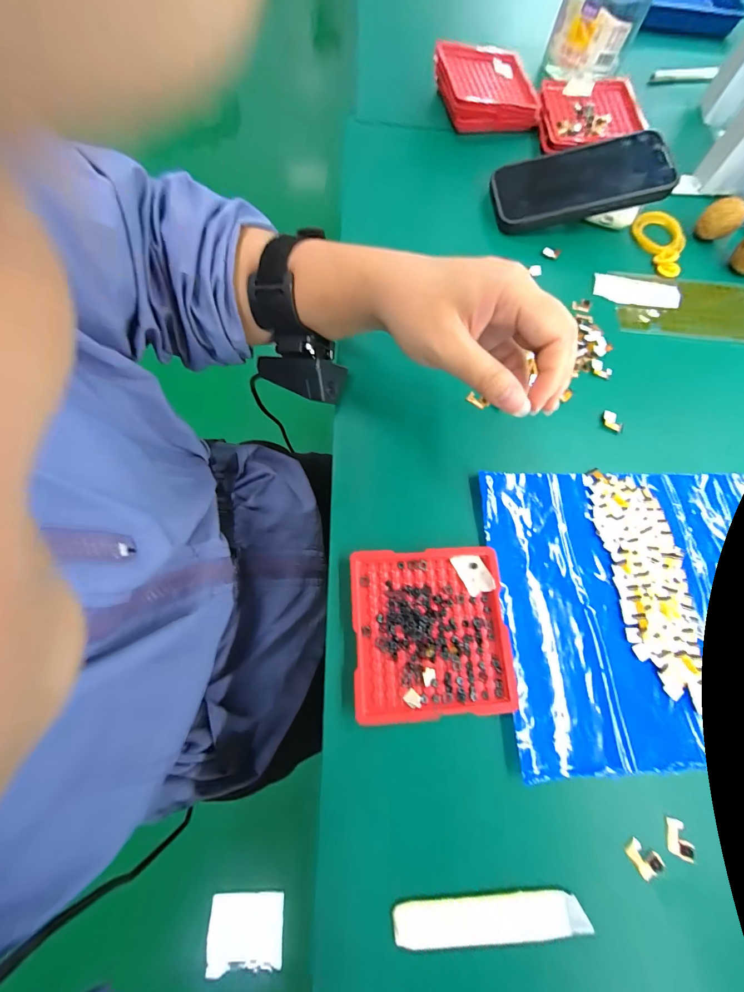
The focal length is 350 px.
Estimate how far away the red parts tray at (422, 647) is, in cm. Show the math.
Opposite edges: (430, 549), (430, 721)
Real size ≈ 11.2 cm
Size in pixels = 721 − 549 = 172 px
Depth = focal length × real size / size in pixels = 350 × 11.2 / 172 = 22.8 cm
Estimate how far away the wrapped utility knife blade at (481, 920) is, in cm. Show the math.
Opposite edges: (392, 928), (585, 912)
Real size ≈ 10.2 cm
Size in pixels = √((585 − 392)² + (928 − 912)²) = 194 px
Depth = focal length × real size / size in pixels = 350 × 10.2 / 194 = 18.4 cm
